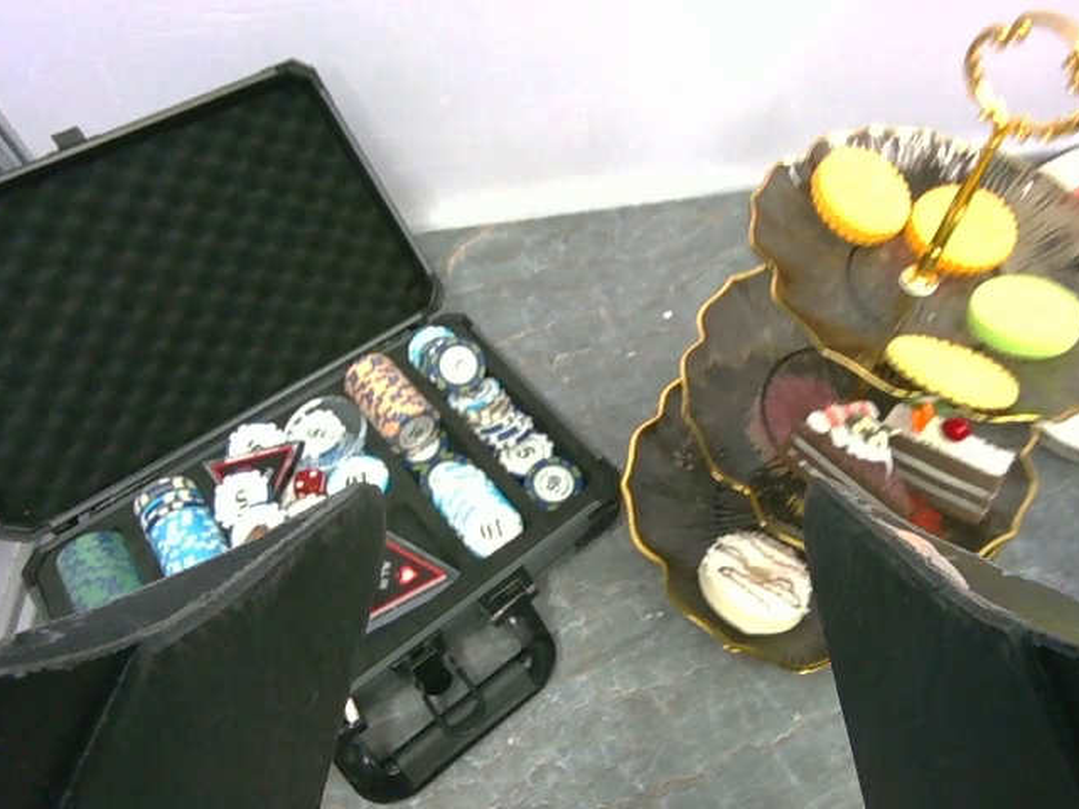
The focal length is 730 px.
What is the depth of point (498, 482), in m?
0.488
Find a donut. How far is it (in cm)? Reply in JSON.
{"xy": [754, 582], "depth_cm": 44.1}
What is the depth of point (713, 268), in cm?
66.6
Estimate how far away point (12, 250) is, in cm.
47.0
